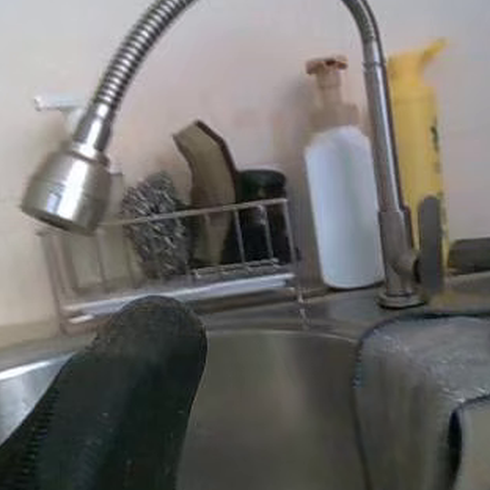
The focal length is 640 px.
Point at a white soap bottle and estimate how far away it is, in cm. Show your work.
Position in the image: (340, 151)
Edges: (326, 59), (355, 288)
Size in pixels = sqrt((355 - 326)^2 + (288 - 59)^2) = 231 px
Physical size: about 19.4 cm
Depth = focal length * physical size / size in pixels = 640 * 19.4 / 231 = 53.7 cm
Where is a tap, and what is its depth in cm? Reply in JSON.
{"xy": [66, 192], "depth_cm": 32.2}
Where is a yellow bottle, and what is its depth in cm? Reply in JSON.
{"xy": [415, 112], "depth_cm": 54.1}
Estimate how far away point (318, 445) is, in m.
0.472
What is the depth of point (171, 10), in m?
0.373
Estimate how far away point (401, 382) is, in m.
0.371
